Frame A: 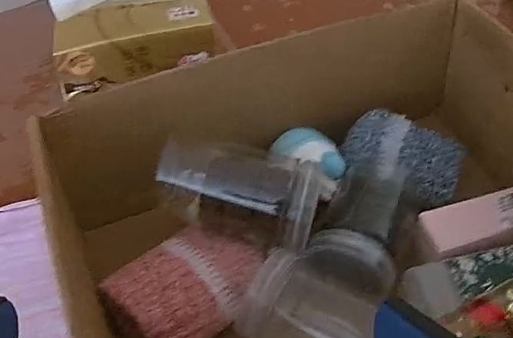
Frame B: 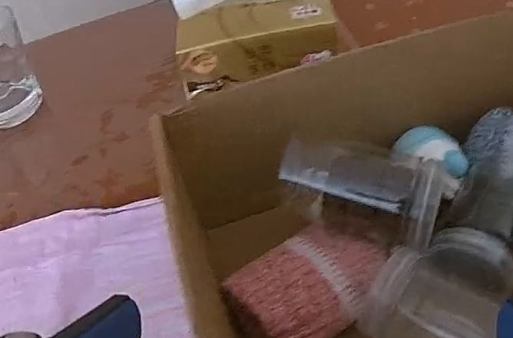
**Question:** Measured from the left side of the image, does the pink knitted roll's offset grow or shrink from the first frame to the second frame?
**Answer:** grow

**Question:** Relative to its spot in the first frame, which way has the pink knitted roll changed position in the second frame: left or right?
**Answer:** right

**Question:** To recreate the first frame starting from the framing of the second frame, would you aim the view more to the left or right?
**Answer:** right

